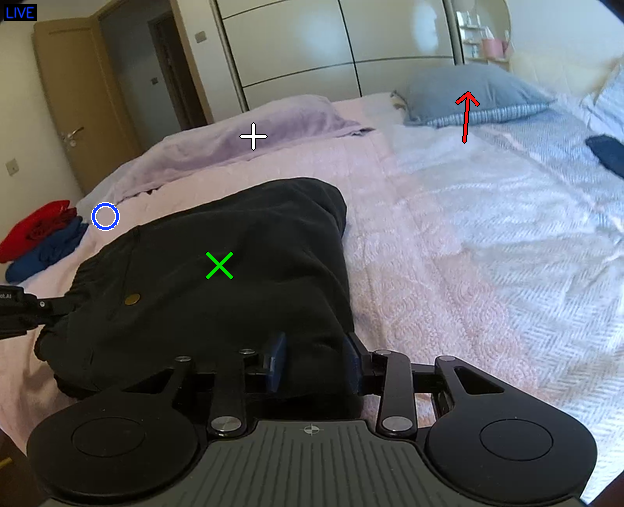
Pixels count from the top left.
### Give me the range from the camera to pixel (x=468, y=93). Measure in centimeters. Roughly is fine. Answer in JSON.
{"result_cm": 56}

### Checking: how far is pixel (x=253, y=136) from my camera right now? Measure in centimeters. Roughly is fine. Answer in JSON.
{"result_cm": 72}

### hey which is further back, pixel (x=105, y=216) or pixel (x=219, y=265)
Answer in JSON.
{"result": "pixel (x=105, y=216)"}

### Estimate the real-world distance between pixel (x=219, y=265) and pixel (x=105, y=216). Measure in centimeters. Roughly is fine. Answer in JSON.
{"result_cm": 70}

